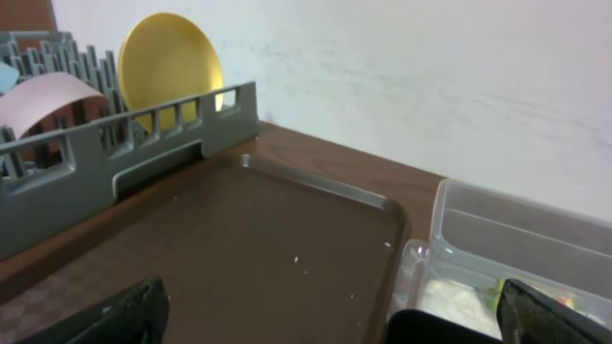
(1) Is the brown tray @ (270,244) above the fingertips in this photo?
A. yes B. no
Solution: A. yes
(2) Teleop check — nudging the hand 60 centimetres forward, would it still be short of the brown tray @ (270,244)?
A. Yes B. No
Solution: B. No
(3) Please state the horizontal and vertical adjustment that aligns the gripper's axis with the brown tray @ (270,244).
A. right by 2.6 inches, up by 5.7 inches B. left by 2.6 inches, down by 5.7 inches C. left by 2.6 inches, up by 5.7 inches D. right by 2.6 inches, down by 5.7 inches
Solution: B. left by 2.6 inches, down by 5.7 inches
